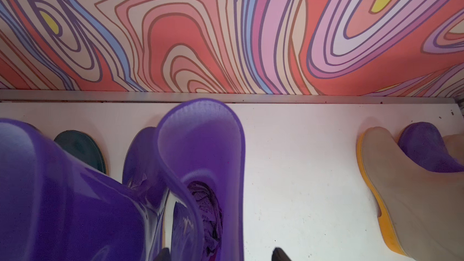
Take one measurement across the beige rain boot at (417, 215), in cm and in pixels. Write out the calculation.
Physical span ~ 15.3 cm
Endpoints: (401, 254), (435, 172)
Span in pixels = sqrt((435 - 401)**2 + (254 - 172)**2) = 89 px
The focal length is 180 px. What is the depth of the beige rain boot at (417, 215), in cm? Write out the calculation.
Distance = focal length * physical span / span in pixels = 180 * 15.3 / 89 = 30.9 cm
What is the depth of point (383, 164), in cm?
36.0
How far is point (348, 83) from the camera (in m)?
0.435
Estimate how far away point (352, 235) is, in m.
0.364
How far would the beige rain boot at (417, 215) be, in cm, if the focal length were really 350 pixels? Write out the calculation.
Distance = focal length * physical span / span in pixels = 350 * 15.3 / 89 = 60.2 cm
